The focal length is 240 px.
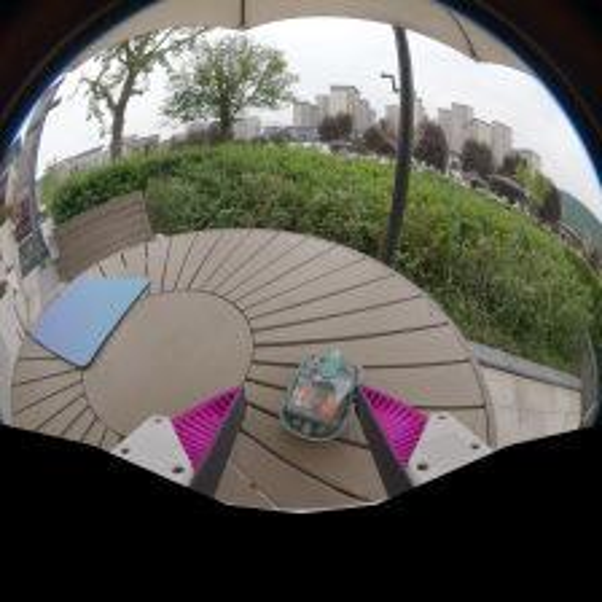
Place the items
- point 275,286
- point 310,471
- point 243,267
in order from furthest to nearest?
1. point 243,267
2. point 275,286
3. point 310,471

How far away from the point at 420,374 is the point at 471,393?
74mm

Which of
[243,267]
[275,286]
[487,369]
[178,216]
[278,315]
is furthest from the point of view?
[178,216]

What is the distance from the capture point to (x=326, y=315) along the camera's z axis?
0.308 meters

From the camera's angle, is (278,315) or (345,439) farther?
(278,315)

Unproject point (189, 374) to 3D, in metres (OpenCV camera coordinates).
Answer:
(-0.118, 0.078, 0.219)

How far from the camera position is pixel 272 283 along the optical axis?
36.5 cm

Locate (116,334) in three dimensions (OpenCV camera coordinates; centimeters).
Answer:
(-25.7, 4.8, 24.9)

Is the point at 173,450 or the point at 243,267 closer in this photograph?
the point at 173,450

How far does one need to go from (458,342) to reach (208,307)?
1.155ft

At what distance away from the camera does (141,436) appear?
7.4 centimetres

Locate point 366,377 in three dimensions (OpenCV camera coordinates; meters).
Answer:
(0.068, 0.080, 0.229)

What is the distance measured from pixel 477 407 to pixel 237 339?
294 millimetres

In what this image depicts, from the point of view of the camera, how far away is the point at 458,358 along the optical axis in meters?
0.246

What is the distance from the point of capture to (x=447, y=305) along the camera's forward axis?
1452 millimetres

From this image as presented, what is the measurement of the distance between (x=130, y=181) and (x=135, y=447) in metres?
3.719

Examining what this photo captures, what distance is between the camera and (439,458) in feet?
0.208

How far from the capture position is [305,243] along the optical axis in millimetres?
500

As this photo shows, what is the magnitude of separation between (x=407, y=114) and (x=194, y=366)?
2.796 ft

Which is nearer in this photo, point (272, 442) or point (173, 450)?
point (173, 450)

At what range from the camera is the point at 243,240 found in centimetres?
50.7

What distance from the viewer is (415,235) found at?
1.392 m

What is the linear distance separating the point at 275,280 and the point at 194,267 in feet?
0.530
